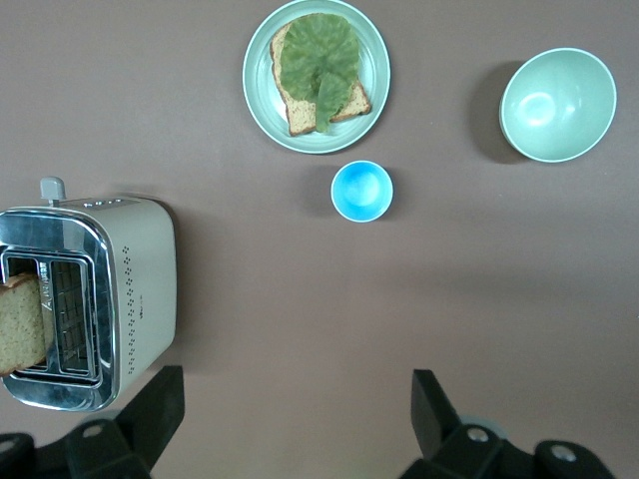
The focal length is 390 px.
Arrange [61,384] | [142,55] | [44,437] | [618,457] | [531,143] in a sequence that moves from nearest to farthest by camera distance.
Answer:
[61,384]
[531,143]
[142,55]
[618,457]
[44,437]

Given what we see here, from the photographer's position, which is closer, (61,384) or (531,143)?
(61,384)

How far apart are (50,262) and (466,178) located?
0.541m

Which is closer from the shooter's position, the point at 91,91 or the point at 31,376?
the point at 31,376

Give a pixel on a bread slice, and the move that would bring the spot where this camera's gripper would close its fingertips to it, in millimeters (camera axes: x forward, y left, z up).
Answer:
(20, 323), offset (275, 336, -29)

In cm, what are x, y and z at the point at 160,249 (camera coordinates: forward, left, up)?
(53.9, 22.7, -0.9)

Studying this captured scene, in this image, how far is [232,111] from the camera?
55.8 cm

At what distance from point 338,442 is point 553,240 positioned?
469 mm

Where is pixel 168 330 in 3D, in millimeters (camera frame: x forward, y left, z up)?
(586, 235, -132)

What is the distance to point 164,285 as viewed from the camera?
557 millimetres

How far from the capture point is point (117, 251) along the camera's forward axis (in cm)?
44.4

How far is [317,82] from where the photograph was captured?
514 millimetres

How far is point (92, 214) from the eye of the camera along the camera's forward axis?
438mm

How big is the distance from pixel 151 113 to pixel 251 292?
307 millimetres

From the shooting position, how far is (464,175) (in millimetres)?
551

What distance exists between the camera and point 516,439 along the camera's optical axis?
62.5cm

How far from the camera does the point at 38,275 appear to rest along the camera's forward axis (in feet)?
1.443

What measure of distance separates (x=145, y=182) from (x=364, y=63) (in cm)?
36.7
